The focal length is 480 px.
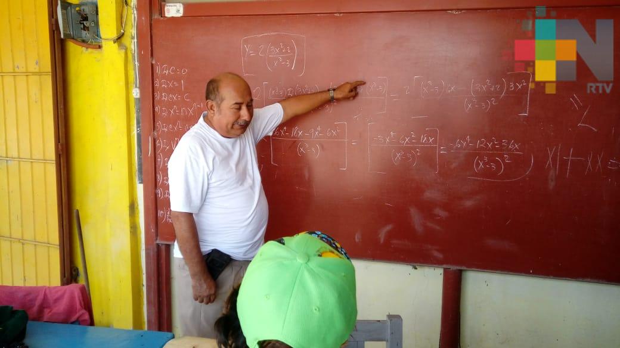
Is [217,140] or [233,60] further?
[233,60]

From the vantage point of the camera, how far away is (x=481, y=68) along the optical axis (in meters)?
2.39

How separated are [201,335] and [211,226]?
22.2 inches

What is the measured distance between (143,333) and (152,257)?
1.47 metres

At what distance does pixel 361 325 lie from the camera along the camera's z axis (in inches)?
61.4

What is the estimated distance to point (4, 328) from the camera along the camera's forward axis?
151 cm

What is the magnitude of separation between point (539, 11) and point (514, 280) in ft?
4.58

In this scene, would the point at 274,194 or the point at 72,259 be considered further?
the point at 72,259

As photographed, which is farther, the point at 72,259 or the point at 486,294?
the point at 72,259

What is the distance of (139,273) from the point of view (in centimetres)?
324

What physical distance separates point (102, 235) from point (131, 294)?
45 cm

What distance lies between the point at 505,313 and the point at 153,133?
2.32 metres

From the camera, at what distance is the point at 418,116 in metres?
2.51

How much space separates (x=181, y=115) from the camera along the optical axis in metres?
2.90

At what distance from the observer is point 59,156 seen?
3.17 metres

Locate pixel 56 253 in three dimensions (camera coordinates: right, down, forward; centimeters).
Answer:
(-176, 55, 332)

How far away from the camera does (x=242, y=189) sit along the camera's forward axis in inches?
90.1

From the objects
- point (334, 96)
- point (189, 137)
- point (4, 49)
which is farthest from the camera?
point (4, 49)

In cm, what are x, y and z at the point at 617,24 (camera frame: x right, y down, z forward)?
(142, -69, 221)

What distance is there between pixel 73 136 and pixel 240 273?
1.71 m

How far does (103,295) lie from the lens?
3.30 m

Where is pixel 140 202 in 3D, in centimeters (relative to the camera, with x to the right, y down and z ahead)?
(-112, 19, 315)

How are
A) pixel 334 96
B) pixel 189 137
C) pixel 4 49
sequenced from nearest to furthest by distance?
1. pixel 189 137
2. pixel 334 96
3. pixel 4 49
